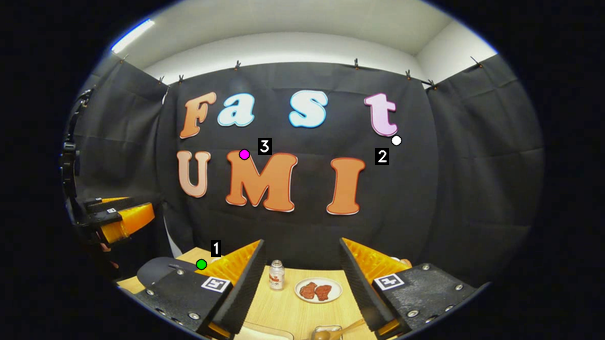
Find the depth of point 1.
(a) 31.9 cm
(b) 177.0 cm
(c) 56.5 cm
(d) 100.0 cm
(c)
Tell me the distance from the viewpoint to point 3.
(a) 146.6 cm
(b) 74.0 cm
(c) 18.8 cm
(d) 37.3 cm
(b)
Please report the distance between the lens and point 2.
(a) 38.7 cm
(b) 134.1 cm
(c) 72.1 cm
(c)
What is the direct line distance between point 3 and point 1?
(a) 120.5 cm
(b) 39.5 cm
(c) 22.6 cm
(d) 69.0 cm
(d)
